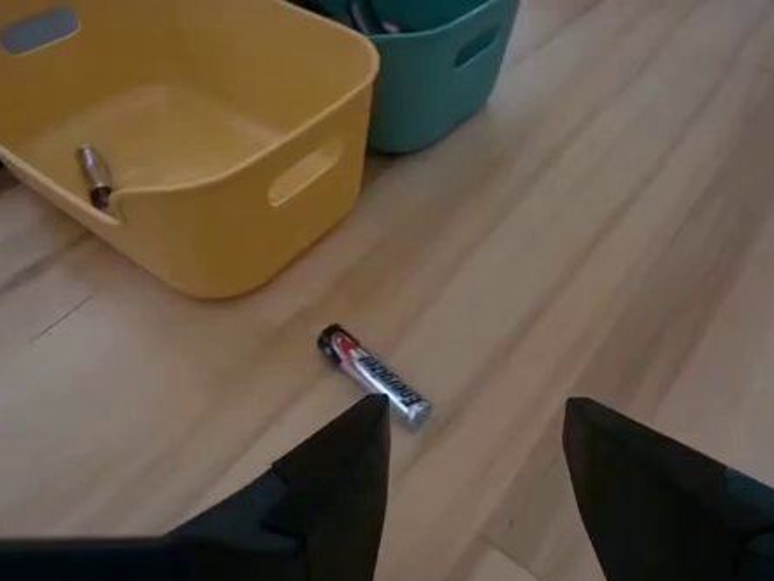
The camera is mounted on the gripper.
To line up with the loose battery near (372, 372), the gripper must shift left.
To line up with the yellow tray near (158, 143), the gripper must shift left.
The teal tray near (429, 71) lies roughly 15.7cm from the fingertips.
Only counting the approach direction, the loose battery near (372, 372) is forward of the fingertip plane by 6.5cm.
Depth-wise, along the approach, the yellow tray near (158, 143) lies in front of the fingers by 16.4cm.
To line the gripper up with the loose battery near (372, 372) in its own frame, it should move 2.6cm to the left and 2.1cm down.
